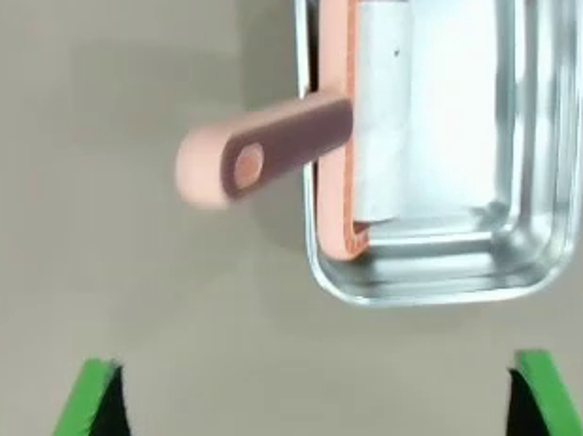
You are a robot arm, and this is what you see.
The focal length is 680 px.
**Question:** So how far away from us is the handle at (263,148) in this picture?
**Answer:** approximately 20.4 cm

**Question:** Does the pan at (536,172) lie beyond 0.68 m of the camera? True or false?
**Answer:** false

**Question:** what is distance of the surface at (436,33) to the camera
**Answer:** approximately 33.1 cm

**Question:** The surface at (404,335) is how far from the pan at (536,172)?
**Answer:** approximately 11.7 cm

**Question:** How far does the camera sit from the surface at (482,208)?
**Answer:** approximately 35.7 cm

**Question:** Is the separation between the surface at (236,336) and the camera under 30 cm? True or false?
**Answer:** false

